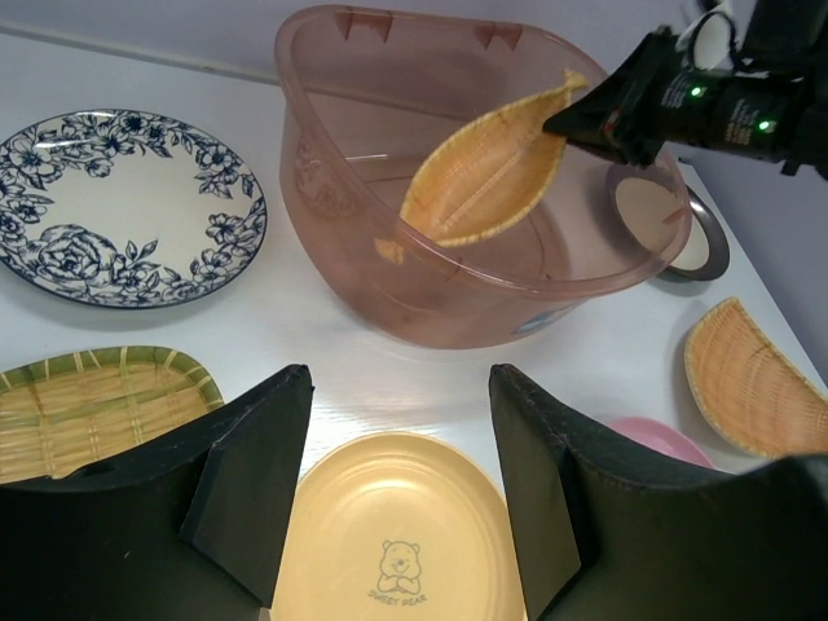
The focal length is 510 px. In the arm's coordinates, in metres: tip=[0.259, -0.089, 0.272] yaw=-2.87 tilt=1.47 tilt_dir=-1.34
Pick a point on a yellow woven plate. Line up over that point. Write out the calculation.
Yellow woven plate: at (79, 408)
Going straight down, the gripper lands at: (272, 529)
Gap right in the picture ≈ -0.140 m
Gap up in the picture ≈ 0.064 m
Picture right, in the arm's axes = (cos(yaw), sin(yaw)) = (cos(-2.87), sin(-2.87)) = (-0.963, -0.268)
Picture up, in the arm's axes = (-sin(yaw), cos(yaw)) = (0.268, -0.963)
Move = gap right × picture right + gap up × picture up = -0.140 × (-0.963, -0.268) + 0.064 × (0.268, -0.963) = (0.152, -0.024) m
Target = tip + move = (0.259, -0.089) + (0.152, -0.024) = (0.411, -0.113) m
Length of the move = √(0.152² + (-0.024)²) = 0.154 m
Lined up to begin with (within 0.02 m)? 0.154 ≥ 0.02, so no
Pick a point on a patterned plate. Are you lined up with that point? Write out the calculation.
Patterned plate: at (131, 210)
Going straight down, the gripper lands at: (272, 529)
Gap right in the picture ≈ -0.160 m
Gap up in the picture ≈ 0.249 m
Picture right, in the arm's axes = (cos(yaw), sin(yaw)) = (cos(-2.87), sin(-2.87)) = (-0.963, -0.268)
Picture up, in the arm's axes = (-sin(yaw), cos(yaw)) = (0.268, -0.963)
Move = gap right × picture right + gap up × picture up = -0.160 × (-0.963, -0.268) + 0.249 × (0.268, -0.963) = (0.221, -0.197) m
Target = tip + move = (0.259, -0.089) + (0.221, -0.197) = (0.480, -0.286) m
Length of the move = √(0.221² + (-0.197)²) = 0.296 m
Lined up (within 0.02 m)? 0.296 ≥ 0.02, so no
